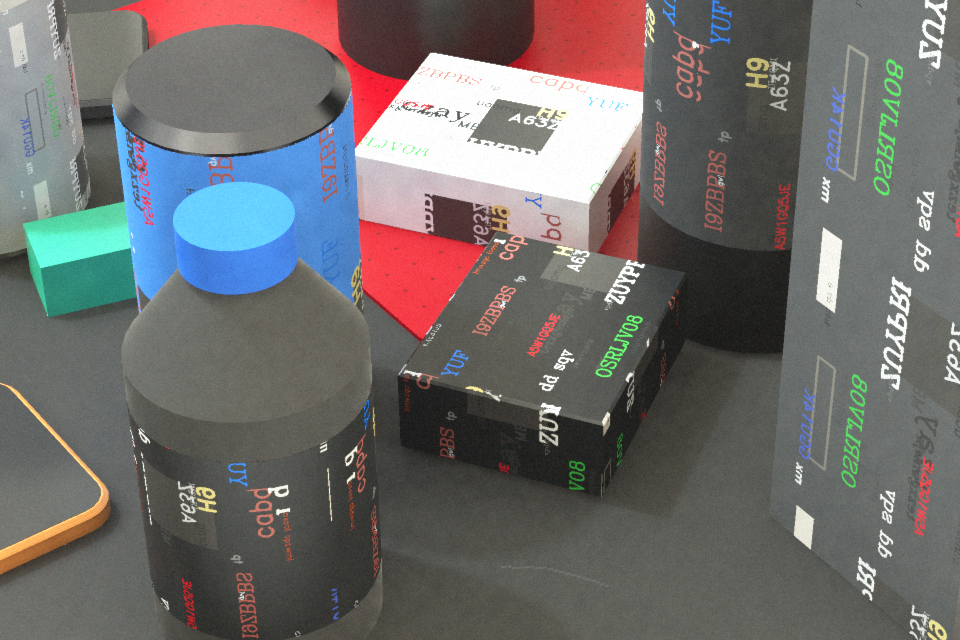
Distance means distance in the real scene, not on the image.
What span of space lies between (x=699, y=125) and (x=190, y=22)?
0.935 feet

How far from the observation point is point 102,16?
0.886 meters

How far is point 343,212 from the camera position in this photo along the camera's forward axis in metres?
0.643

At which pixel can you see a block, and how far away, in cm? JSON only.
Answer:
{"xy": [81, 259], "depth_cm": 74.0}

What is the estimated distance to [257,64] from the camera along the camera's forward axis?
2.091ft

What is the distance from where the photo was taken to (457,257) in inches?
30.29

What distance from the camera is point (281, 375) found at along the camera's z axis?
564 mm

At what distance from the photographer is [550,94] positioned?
2.622ft

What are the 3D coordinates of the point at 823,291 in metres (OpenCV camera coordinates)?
(0.091, -0.008, 0.604)

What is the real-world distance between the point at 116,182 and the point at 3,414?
0.140 metres

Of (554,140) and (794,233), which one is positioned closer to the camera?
(794,233)

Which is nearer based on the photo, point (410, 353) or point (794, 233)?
point (794, 233)

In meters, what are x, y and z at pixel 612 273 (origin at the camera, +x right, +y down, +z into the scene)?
(0.041, -0.014, 0.712)

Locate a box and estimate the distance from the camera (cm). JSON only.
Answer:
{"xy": [501, 155], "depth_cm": 76.9}

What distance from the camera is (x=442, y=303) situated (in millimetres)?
749

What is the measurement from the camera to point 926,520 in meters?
0.602

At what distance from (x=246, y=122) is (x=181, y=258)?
0.212 feet

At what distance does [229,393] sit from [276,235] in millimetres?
41

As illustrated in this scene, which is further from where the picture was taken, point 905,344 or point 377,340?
point 377,340
